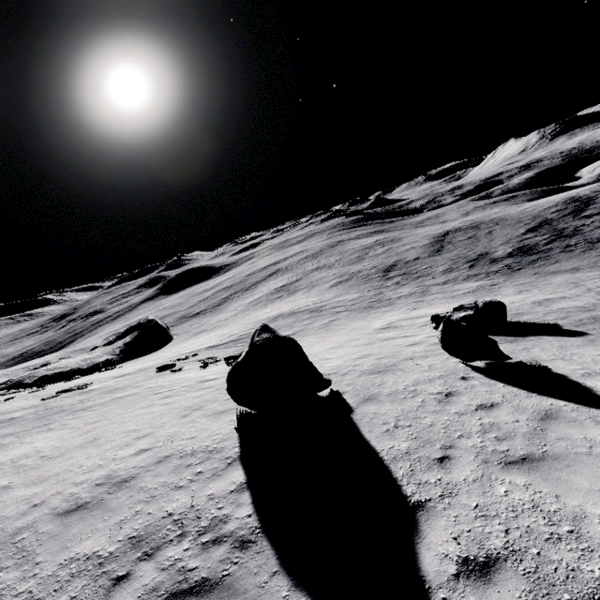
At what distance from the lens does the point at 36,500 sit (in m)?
7.27

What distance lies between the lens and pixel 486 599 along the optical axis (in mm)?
3535

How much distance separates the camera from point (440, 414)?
7.31 m

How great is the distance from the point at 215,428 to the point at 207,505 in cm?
310

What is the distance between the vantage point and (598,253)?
28406mm

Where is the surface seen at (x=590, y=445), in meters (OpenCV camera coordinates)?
(5.30, 2.66, 5.48)

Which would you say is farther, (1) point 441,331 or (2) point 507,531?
(1) point 441,331

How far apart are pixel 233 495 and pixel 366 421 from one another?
3530mm

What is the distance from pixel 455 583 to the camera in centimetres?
376

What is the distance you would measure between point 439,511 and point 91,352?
195 ft

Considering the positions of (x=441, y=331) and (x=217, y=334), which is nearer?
(x=441, y=331)

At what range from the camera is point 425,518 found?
4656mm

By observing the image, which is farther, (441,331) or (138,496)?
(441,331)

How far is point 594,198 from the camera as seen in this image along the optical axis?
4428cm

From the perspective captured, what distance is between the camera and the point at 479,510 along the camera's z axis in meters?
4.62

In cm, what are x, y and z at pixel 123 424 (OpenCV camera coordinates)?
(-643, 452, 1091)

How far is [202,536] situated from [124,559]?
4.41 feet

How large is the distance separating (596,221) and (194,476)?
4962 centimetres

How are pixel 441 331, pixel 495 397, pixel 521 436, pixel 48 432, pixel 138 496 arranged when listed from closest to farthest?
pixel 521 436 → pixel 138 496 → pixel 495 397 → pixel 441 331 → pixel 48 432

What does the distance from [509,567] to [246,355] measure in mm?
7080

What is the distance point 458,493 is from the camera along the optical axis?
5.00 meters

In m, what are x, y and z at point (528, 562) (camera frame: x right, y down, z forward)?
(2.89, 3.32, 3.80)

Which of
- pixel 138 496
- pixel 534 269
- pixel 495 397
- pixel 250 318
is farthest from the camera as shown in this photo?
pixel 250 318
